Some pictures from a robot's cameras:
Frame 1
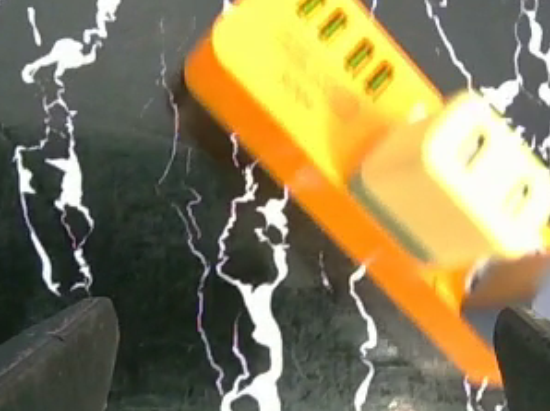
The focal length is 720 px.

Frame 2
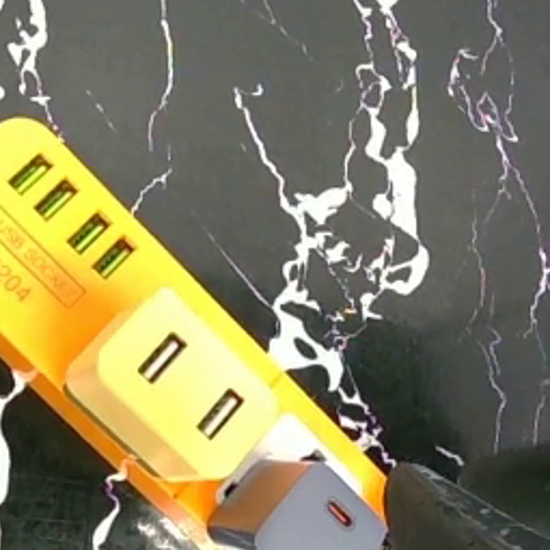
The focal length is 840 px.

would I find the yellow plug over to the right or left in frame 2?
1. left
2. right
1.

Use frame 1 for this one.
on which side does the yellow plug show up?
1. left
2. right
2.

